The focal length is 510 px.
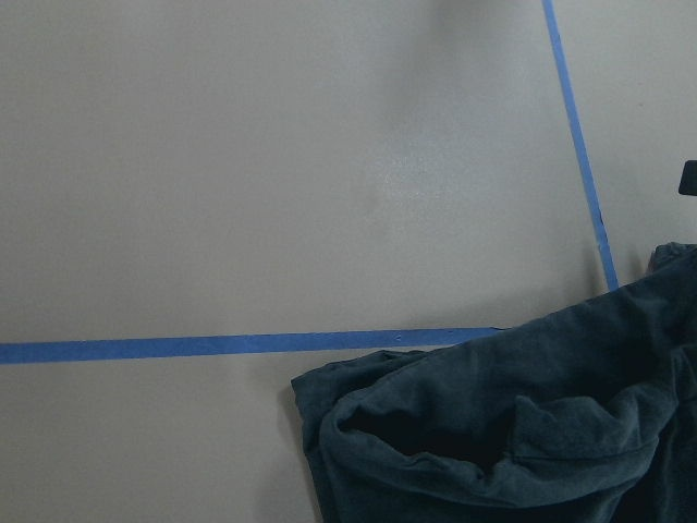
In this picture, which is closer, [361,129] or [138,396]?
[138,396]

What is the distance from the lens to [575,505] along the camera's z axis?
0.925 feet

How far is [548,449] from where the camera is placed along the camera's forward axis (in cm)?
27.2

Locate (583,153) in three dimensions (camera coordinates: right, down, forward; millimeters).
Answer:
(180, -86, 389)

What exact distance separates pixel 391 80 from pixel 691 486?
1.075 ft

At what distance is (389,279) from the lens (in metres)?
0.31

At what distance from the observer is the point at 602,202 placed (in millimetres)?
380

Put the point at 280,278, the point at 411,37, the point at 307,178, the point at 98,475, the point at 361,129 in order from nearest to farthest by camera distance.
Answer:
the point at 98,475
the point at 280,278
the point at 307,178
the point at 361,129
the point at 411,37

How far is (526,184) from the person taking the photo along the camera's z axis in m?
0.36

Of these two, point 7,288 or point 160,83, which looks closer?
point 7,288

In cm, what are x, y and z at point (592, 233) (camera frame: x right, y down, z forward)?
(17.8, -2.2, 36.9)

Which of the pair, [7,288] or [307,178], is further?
[307,178]

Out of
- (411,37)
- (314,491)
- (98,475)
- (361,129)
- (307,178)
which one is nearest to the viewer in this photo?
(98,475)

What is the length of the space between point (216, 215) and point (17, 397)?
134 mm

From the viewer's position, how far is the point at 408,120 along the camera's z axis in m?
0.35

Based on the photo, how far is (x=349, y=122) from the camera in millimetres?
338

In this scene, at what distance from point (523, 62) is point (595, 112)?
0.07 metres

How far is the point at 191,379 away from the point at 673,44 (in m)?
0.50

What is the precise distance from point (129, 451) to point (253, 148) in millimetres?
182

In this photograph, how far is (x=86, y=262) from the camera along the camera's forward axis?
0.878 ft

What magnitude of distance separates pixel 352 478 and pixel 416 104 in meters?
0.25

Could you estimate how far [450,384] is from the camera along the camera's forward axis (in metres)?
0.28

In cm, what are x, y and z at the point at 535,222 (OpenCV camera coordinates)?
(13.1, -2.9, 35.7)
